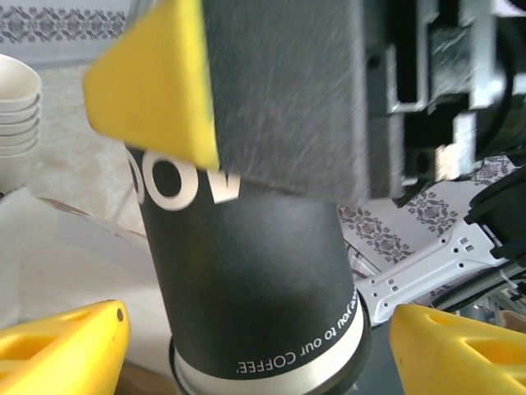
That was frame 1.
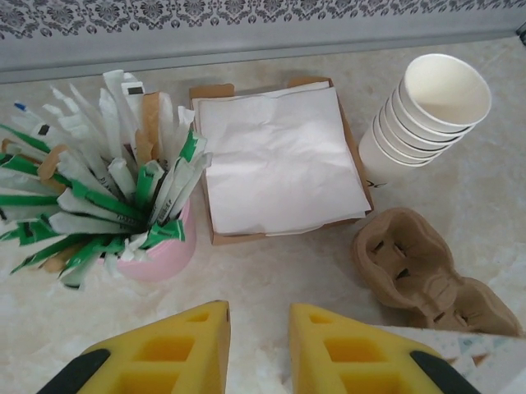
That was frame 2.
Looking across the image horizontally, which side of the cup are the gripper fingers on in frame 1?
right
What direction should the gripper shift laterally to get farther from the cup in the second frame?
left
